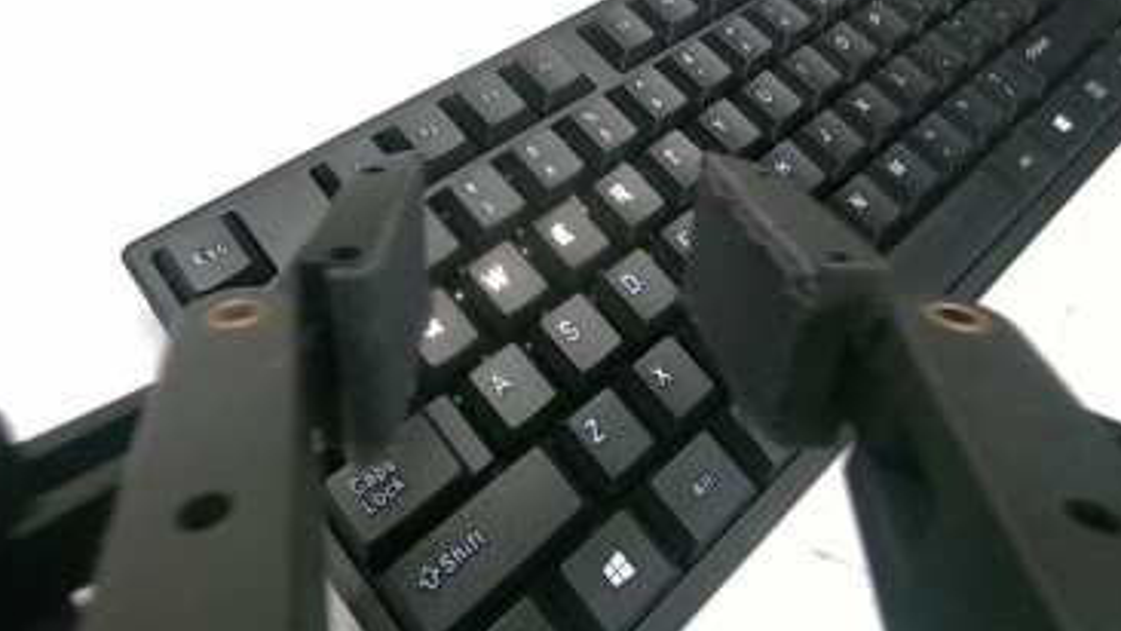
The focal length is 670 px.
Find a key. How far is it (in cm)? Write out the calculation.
Pixel: (497, 537)
Edge pixels: (455, 516), (513, 583)
Size in the image = sqrt((513 - 455)^2 + (583 - 516)^2) = 89 px
Real size: about 1.5 cm
Distance from the camera = focal length * real size / size in the image = 670 * 1.5 / 89 = 11.3 cm
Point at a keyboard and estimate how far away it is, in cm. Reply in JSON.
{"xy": [895, 47], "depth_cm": 20.1}
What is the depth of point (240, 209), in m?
0.14
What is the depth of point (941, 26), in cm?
20.6
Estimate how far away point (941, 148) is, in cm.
18.1
